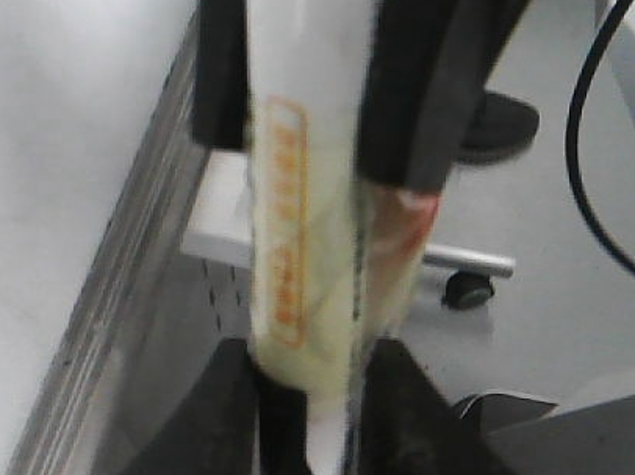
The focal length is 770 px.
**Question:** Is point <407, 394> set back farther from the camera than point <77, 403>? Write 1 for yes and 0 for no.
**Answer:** 0

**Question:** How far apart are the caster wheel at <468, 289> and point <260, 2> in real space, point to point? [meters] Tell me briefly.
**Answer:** The segment joining the caster wheel at <468, 289> and point <260, 2> has a length of 1.125 metres.

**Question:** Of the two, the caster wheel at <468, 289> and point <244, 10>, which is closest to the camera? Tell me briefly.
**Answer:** Depth-wise, of the caster wheel at <468, 289> and point <244, 10>, the nearer is point <244, 10>.

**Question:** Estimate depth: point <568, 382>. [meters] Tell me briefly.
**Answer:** The range from the camera to point <568, 382> is 1.150 metres.

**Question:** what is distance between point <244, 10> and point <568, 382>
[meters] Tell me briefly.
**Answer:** The Euclidean distance from point <244, 10> to point <568, 382> measures 1.147 metres.

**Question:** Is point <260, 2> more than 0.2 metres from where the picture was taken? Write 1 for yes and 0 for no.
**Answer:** 0

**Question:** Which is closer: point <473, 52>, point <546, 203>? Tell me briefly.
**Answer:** Between point <473, 52> and point <546, 203>, the one closer to the camera is point <473, 52>.

